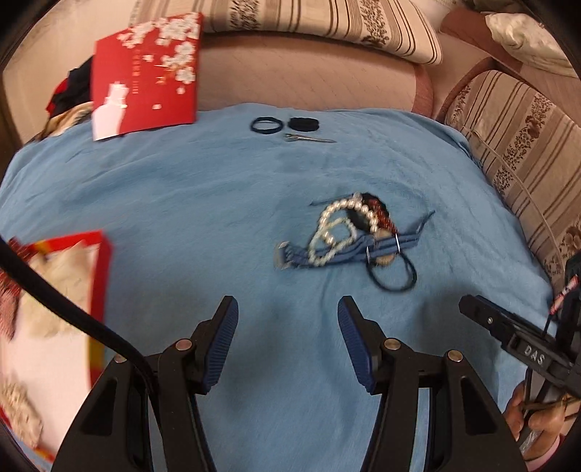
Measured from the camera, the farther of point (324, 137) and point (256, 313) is point (324, 137).
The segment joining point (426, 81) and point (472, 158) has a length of 0.26 m.
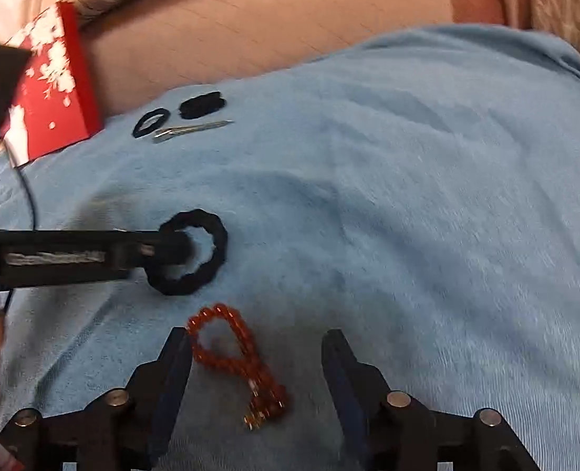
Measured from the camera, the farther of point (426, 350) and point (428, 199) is point (428, 199).
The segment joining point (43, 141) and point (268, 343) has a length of 0.51 m.
